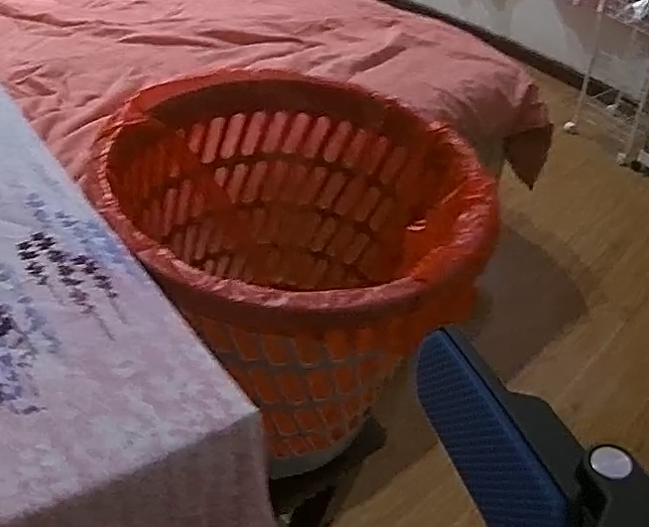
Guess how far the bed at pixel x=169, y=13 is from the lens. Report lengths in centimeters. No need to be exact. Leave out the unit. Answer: 132
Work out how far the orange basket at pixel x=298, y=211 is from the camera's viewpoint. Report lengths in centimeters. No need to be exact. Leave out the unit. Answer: 56
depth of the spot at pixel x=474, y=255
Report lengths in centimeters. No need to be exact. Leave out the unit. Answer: 35
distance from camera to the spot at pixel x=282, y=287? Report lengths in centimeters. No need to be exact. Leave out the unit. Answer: 60
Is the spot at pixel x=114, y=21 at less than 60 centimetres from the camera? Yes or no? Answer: no
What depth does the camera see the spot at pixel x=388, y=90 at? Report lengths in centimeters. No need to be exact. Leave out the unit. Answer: 106
